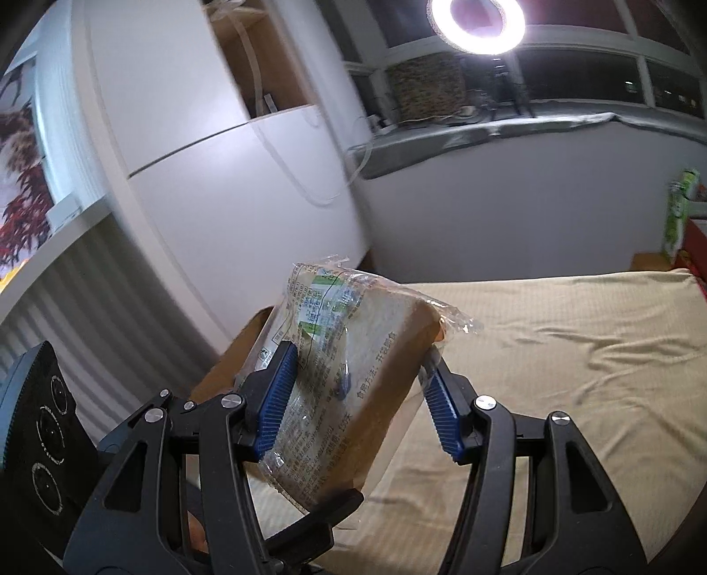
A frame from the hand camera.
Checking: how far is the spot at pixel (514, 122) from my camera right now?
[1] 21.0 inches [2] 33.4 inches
[1]
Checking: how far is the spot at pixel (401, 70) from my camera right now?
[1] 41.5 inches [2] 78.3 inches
[1]
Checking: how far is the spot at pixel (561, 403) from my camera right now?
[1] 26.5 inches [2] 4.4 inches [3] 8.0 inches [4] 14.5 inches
[3]
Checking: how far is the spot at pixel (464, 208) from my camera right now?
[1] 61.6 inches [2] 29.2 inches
[2]
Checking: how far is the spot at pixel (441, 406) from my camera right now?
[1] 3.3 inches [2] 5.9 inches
[1]
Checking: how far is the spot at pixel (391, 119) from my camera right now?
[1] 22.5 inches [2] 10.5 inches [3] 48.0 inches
[3]
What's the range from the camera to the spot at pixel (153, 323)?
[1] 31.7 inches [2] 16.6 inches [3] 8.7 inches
[2]
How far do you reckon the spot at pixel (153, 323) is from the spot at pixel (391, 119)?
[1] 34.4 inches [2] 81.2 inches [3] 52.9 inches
[3]
